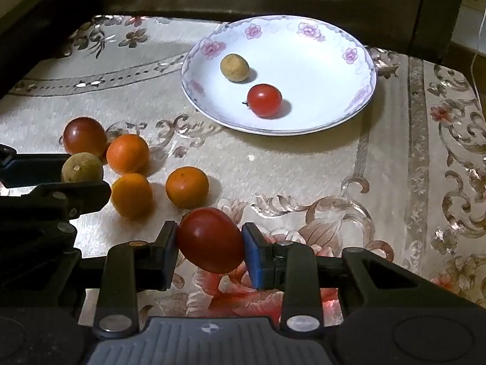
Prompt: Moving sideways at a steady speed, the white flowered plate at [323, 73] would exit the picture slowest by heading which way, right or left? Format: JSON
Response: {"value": "left"}

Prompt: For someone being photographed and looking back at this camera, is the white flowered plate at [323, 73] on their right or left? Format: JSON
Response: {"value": "left"}

